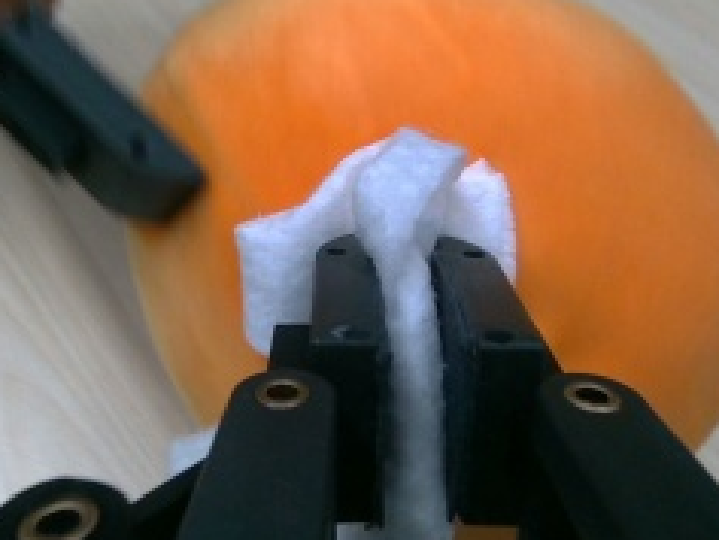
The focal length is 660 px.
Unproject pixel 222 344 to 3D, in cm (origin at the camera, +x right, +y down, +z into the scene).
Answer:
(-2.4, 1.3, 11.7)

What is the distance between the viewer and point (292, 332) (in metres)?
0.086

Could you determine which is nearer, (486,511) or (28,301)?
(486,511)

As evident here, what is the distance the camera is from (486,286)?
0.086 meters

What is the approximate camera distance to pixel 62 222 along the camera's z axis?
0.722 ft

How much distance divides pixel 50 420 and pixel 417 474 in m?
0.136

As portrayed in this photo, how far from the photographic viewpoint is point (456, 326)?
81 mm

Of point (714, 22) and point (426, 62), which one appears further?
point (714, 22)

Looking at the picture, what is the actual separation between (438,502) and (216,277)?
0.176 feet

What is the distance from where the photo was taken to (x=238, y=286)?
0.359 feet

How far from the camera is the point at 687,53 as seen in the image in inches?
12.27

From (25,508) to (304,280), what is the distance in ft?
0.169

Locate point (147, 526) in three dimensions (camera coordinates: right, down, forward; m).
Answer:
(-0.020, 0.024, 0.062)

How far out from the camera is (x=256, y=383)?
0.231ft

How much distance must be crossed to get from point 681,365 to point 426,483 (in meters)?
0.051

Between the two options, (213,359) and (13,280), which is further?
(13,280)

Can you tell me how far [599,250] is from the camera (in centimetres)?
10.8

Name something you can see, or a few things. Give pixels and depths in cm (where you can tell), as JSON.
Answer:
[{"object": "folded white wipe", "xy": [389, 216], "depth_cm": 9.2}, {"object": "ball", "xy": [583, 165]}]
